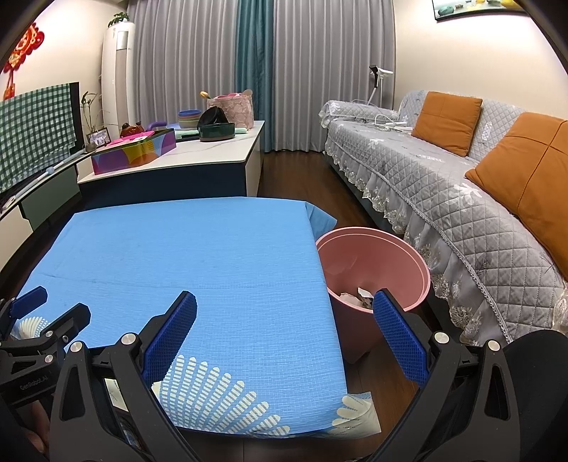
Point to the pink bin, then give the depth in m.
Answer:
(376,274), 0.522 m

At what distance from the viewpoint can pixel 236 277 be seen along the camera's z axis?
320mm

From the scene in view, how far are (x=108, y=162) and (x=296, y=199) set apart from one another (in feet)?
3.312

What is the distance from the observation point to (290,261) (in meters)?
0.353

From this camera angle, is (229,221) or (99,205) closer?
(229,221)

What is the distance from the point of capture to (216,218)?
45.8 centimetres

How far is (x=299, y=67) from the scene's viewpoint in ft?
5.775

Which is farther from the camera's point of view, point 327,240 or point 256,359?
point 327,240

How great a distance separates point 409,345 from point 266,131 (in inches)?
92.08

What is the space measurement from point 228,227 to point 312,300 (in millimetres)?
233

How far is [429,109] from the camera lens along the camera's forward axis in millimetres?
1054

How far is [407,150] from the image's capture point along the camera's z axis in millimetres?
705

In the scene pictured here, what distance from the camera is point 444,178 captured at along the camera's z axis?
47.2cm

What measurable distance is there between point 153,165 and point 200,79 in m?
1.970

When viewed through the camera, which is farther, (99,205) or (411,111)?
(411,111)

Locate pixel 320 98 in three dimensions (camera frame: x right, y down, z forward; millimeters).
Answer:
(379, -1414, 1962)

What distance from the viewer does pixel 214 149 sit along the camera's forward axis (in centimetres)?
61.5

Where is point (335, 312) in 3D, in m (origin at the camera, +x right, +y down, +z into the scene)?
(0.087, 0.132, 0.344)
